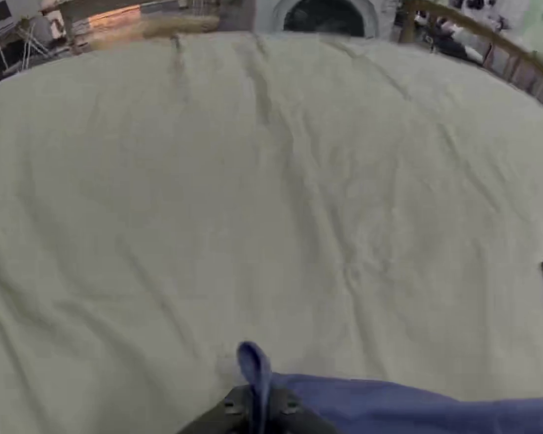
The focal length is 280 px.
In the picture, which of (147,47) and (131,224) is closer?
(131,224)

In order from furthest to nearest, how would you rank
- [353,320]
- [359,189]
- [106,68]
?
[106,68] → [359,189] → [353,320]

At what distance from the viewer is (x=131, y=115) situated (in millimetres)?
259

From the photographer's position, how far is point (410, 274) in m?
0.162

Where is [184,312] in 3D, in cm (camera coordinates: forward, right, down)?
(13.3, -4.5, 4.8)

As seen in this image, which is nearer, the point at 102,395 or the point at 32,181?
the point at 102,395

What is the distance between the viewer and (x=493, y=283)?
6.48 inches

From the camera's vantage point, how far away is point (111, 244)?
155mm

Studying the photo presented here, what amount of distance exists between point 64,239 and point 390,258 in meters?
0.214

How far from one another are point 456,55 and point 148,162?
4378mm

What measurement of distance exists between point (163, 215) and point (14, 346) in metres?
0.126

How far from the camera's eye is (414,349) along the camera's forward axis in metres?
0.131

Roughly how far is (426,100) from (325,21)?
3.075 feet

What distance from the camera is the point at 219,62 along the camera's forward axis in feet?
1.218

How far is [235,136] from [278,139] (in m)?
0.037

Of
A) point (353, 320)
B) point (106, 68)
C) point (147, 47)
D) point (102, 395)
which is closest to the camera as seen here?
point (102, 395)

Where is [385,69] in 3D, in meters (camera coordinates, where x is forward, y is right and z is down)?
(0.417, 0.192, -0.256)

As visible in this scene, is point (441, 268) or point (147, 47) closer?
point (441, 268)

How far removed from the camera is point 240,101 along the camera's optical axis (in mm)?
281

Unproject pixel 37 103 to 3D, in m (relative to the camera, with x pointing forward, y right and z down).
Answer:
(0.305, -0.340, -0.189)

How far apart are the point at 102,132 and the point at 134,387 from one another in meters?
0.234

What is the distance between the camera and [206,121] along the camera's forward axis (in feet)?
0.823

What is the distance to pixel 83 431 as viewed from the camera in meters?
0.084
